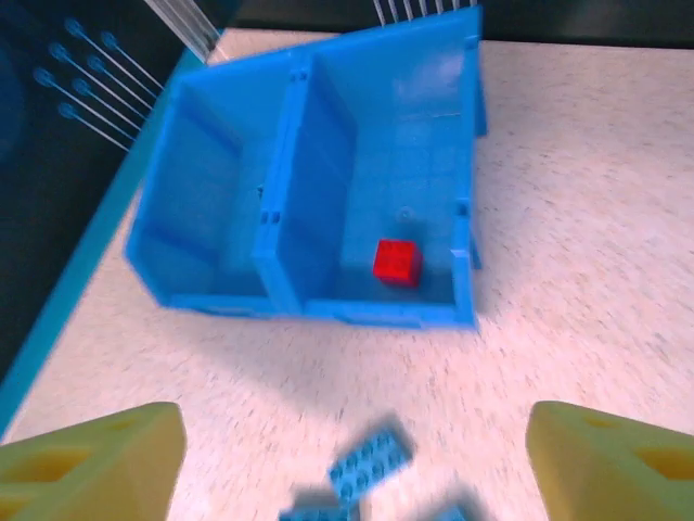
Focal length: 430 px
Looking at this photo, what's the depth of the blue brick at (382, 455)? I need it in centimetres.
Depth: 33.6 cm.
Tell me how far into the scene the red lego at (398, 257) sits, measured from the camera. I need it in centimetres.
That's 35.8 cm.
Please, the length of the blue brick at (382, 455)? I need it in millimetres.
I'd put the blue brick at (382, 455) at 65 mm.
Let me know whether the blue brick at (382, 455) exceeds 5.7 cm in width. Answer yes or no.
No.
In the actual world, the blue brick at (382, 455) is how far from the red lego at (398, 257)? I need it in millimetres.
About 160 mm, straight-line.
